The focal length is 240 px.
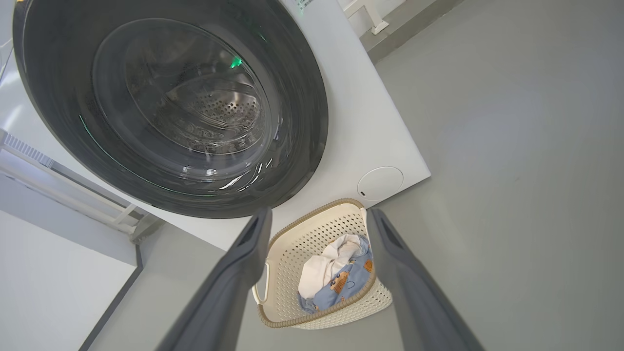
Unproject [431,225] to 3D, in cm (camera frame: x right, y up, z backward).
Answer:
(24.2, -10.4, -48.4)

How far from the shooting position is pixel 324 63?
1.206ft

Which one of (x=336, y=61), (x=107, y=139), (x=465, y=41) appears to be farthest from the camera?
(x=465, y=41)

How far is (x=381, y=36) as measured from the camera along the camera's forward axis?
1017mm

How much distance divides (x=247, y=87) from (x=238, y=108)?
0.052 m

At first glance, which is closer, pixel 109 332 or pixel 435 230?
pixel 435 230

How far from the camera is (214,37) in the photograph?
329mm

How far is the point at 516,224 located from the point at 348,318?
1.076 ft

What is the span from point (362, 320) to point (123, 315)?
1.442 meters

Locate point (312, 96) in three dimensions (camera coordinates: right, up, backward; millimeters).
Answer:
(2, 113, -350)

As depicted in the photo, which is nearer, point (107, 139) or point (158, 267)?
point (107, 139)

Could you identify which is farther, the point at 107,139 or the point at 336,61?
the point at 107,139

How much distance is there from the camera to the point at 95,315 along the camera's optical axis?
1361 mm

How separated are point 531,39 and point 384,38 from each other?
1.759ft

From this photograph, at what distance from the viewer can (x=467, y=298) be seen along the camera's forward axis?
375mm

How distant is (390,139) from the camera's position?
1.523 ft

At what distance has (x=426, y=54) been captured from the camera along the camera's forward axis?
34.12 inches

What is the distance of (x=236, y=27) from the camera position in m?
0.300

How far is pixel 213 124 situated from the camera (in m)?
0.475

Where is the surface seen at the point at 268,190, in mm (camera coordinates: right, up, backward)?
(-85, -32, -478)

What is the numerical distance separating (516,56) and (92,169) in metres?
0.991

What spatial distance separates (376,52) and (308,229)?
0.840 m

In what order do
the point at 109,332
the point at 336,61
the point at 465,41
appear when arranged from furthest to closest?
the point at 109,332 > the point at 465,41 > the point at 336,61
